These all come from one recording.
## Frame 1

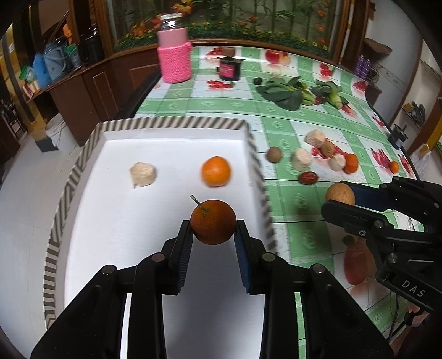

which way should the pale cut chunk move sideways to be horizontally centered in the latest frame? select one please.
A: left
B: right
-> B
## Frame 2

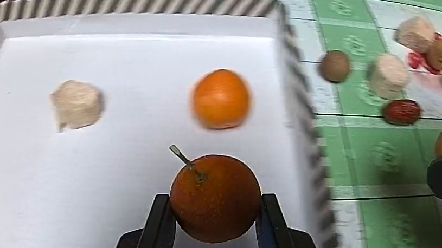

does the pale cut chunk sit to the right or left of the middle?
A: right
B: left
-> B
